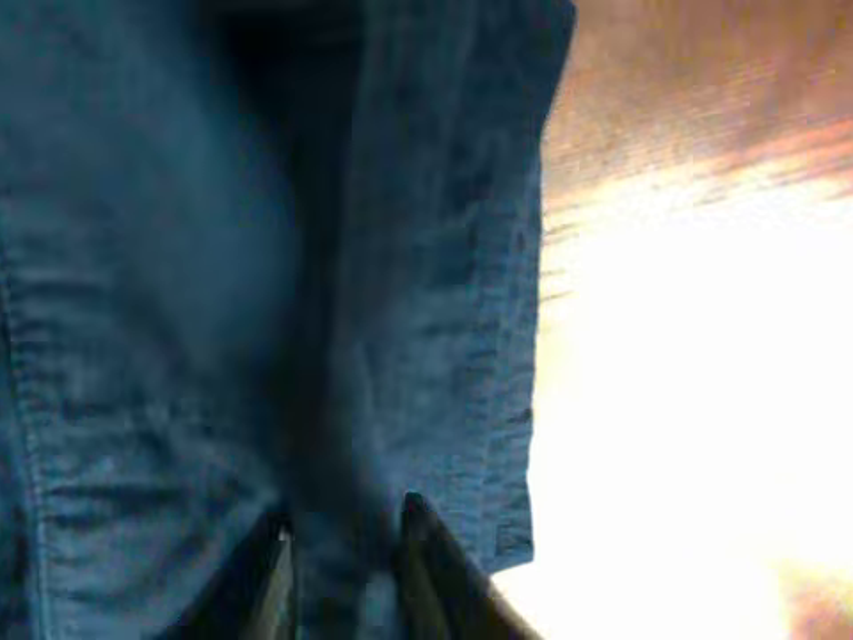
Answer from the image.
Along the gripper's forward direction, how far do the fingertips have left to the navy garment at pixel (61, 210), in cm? ~10.7 cm
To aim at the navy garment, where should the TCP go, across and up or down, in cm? left by 9.2 cm, up by 2.4 cm
